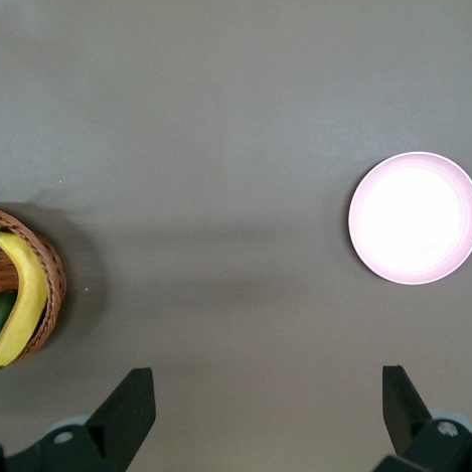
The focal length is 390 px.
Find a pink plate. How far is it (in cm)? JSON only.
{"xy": [416, 207], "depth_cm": 58.0}
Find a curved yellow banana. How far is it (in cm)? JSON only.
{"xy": [20, 326], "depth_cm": 54.3}
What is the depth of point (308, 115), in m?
0.574
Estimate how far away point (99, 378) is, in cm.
63.2
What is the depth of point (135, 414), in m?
0.131
